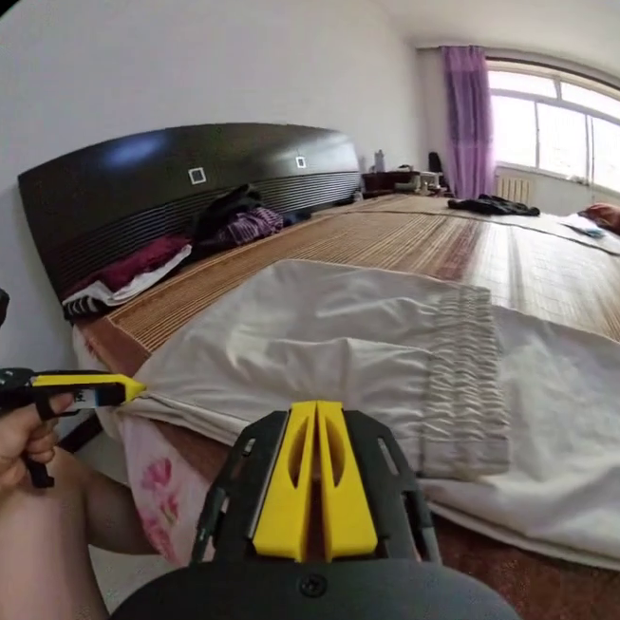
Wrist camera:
the spot at x=438, y=150 camera distance - 4267 mm.
nearer the camera, the spot at x=206, y=187 or the spot at x=99, y=288 - The spot at x=99, y=288.
the spot at x=333, y=362 camera distance - 296 mm.
estimated depth of the spot at x=338, y=212 - 1454 mm.
camera depth of the spot at x=221, y=266 - 843 mm.
the spot at x=480, y=314 depth (from camera) - 319 mm.
